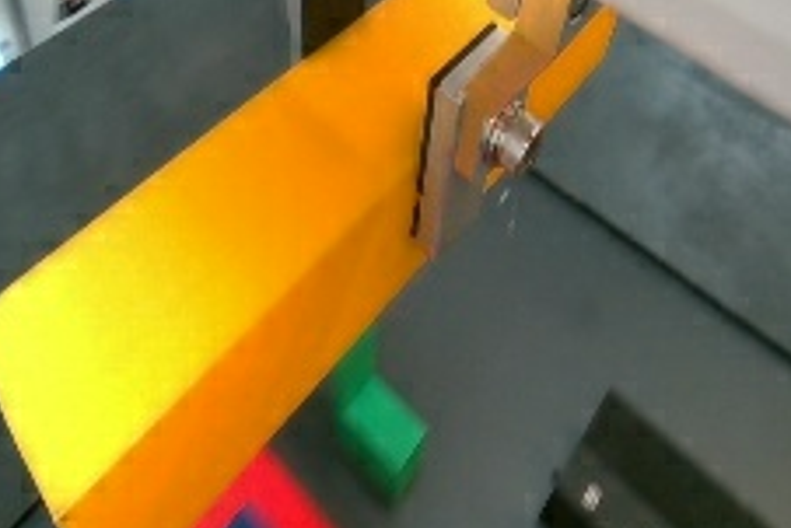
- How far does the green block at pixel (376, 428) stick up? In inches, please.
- It stands 1.8 inches high.
